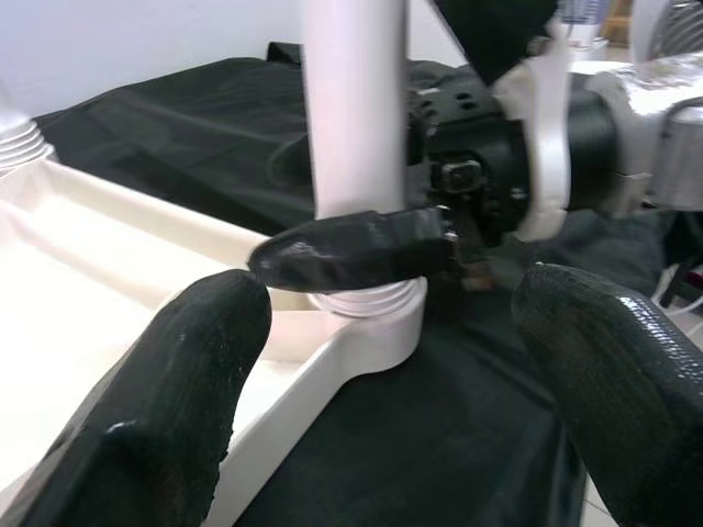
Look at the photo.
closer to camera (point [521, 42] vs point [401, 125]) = Point [521, 42]
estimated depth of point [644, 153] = 161 mm
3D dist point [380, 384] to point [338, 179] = 101 mm
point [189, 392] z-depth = 61 mm
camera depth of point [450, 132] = 155 mm
